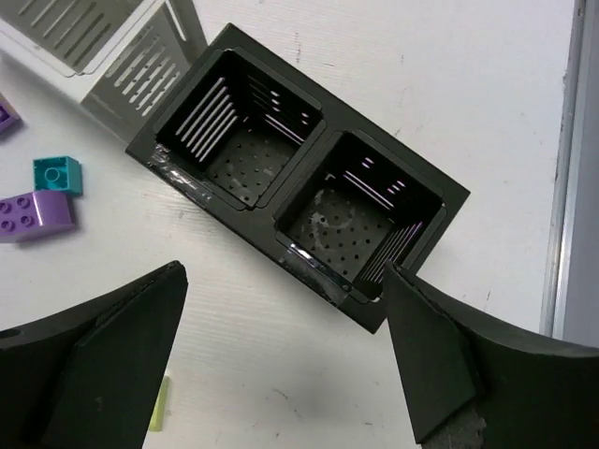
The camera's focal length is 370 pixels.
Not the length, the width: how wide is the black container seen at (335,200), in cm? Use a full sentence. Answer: The physical width of the black container seen at (335,200) comes out to 10.2 cm.
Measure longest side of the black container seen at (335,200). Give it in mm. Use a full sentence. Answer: Judging from the image, the black container seen at (335,200) is about 185 mm long.
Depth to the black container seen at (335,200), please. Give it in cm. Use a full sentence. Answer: The z-distance from the camera to the black container seen at (335,200) is 33.3 cm.
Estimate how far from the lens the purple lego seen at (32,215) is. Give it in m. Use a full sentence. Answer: The range from the camera to the purple lego seen at (32,215) is 0.305 m.
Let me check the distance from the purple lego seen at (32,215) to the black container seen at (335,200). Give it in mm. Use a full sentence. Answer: The purple lego seen at (32,215) and the black container seen at (335,200) sit about 259 mm from each other.
